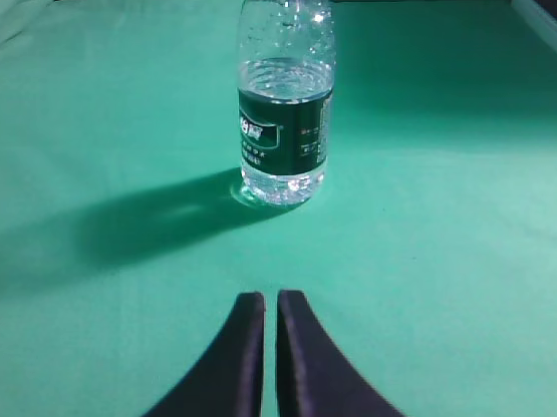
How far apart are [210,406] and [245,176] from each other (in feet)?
0.91

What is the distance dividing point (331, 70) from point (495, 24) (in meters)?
0.42

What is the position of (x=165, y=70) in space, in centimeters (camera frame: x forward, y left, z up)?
(51.4, 11.9, 14.5)

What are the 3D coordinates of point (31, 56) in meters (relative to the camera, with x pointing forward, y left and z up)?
(0.532, 0.269, 0.166)

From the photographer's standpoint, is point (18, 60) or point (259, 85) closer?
point (259, 85)

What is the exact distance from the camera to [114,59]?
20.91 inches

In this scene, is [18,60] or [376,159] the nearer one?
[376,159]

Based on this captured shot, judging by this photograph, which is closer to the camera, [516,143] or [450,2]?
[516,143]

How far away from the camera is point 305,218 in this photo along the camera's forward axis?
33.7 centimetres

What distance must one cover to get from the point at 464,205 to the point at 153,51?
1.241 ft

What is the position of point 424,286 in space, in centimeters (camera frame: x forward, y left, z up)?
(29.2, -8.5, -4.5)

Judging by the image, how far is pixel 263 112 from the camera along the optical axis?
29.2cm

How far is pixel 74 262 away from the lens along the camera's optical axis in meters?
0.30

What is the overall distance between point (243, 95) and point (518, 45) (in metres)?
0.42

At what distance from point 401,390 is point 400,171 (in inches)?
7.18

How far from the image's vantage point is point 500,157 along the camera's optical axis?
39.5 cm

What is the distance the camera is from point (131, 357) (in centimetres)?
25.3

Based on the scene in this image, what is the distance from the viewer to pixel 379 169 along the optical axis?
1.247 ft

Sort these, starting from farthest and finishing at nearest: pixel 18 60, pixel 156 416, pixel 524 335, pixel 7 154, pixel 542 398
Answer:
pixel 18 60 → pixel 7 154 → pixel 524 335 → pixel 542 398 → pixel 156 416

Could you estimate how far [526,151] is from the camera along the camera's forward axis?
0.40 meters

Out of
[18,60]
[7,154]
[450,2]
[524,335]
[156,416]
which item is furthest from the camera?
[450,2]

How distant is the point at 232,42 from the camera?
22.54 inches

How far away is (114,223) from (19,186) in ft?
0.29
